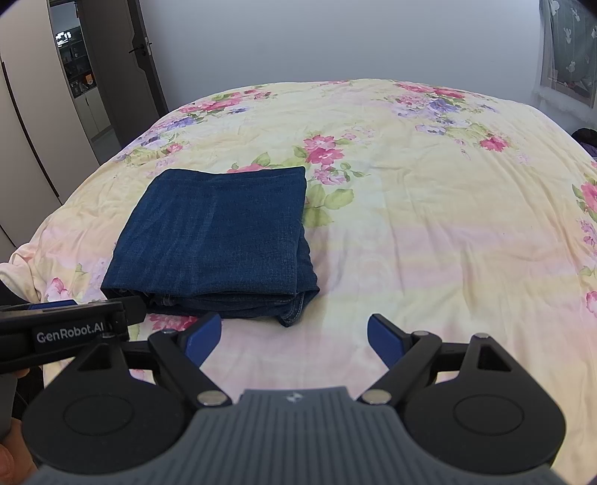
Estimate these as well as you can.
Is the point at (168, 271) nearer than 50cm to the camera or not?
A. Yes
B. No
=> A.
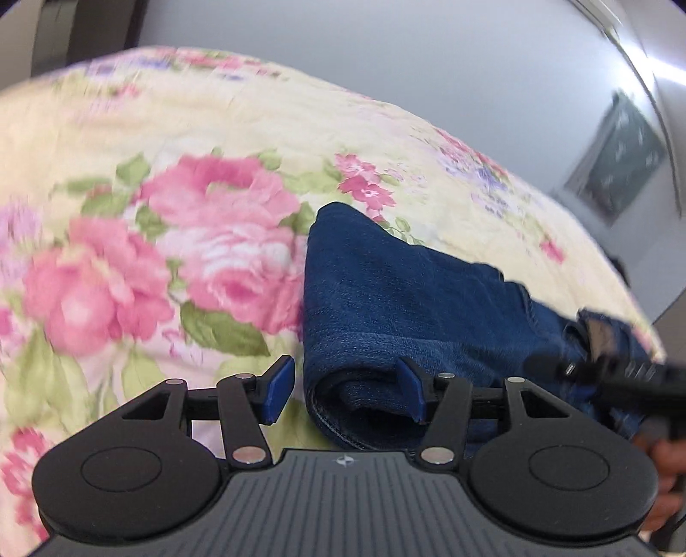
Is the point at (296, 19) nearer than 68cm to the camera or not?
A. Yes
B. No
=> B.
